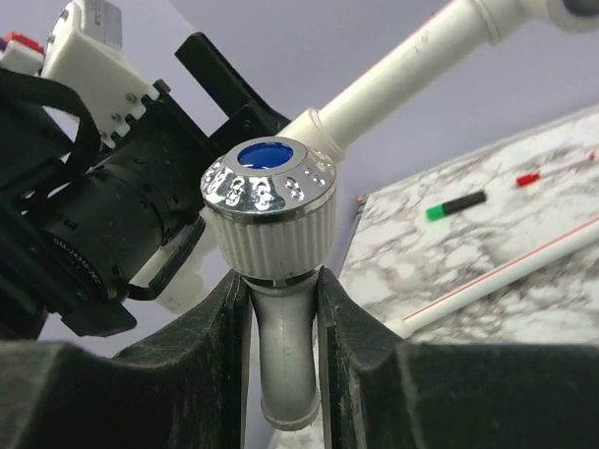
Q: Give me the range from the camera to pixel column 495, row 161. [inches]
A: 27 in or so.
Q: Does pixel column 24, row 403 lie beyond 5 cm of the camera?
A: no
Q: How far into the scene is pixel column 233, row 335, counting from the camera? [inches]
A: Pixel column 233, row 335 sits about 4 in away.
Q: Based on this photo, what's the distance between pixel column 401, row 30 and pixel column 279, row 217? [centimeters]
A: approx 67 cm
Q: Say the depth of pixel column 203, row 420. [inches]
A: Estimated at 3 in.
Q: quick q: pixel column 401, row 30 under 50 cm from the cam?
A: no
